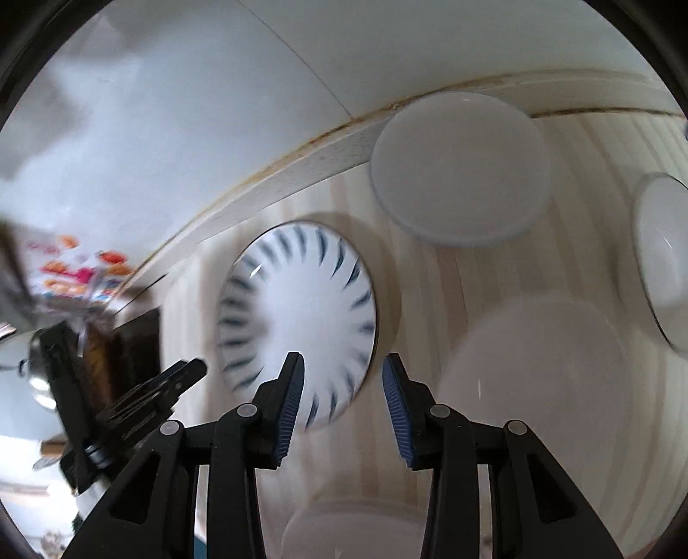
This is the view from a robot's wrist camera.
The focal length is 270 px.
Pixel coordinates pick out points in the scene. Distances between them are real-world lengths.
(1) how far apart the spot at [253, 304] and the spot at [241, 185]
A rough figure will do.
Solution: Approx. 0.13 metres.
(2) Please tell me the depth of the spot at [332, 226] as seen from the camera. A rough figure will do.
Solution: Approx. 0.25 metres.
(3) Depth of the spot at [370, 380] from the viewer? A rough figure will do.
Solution: Approx. 0.21 metres.
